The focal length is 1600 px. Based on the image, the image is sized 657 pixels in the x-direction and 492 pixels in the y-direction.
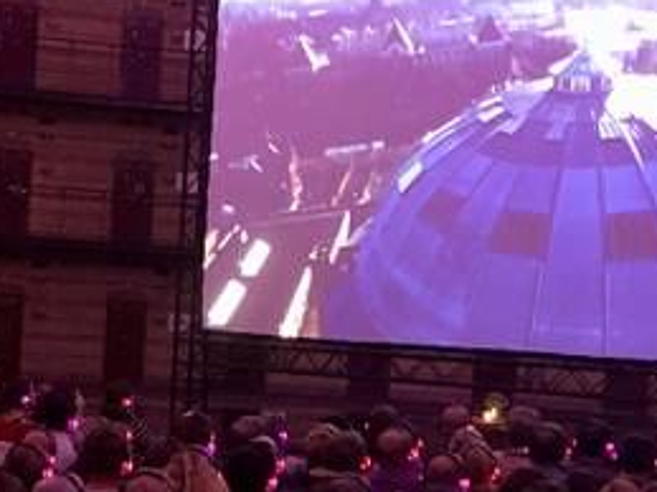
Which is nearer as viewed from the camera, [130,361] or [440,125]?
[440,125]

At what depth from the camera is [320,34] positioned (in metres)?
24.6

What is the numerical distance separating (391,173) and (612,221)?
367 cm

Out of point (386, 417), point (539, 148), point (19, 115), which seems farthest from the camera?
point (19, 115)

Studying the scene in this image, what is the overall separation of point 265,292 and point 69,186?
9.69m

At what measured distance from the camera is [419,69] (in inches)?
918

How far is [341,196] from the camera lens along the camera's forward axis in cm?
2413

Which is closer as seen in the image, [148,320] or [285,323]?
[285,323]

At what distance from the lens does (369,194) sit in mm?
23677

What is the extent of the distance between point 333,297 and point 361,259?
2.55 ft

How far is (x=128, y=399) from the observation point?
14419 millimetres

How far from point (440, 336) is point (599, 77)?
13.4 feet

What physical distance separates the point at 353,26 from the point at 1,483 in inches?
719

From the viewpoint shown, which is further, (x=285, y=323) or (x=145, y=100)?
(x=145, y=100)

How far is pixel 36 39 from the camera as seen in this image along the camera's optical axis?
33.1m

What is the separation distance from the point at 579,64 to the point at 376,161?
3480 mm

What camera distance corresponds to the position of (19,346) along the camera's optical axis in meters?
32.7

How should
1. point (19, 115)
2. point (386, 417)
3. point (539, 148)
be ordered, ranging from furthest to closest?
point (19, 115)
point (539, 148)
point (386, 417)

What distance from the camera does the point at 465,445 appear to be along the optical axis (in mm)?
10733

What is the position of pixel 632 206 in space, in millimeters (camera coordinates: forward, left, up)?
(20806, -3806, 484)

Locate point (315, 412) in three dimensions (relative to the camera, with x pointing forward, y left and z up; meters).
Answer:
(29.40, 0.24, -3.05)

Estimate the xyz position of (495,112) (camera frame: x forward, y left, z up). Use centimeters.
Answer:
(2223, -224, 180)

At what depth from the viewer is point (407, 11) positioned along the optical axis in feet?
77.3
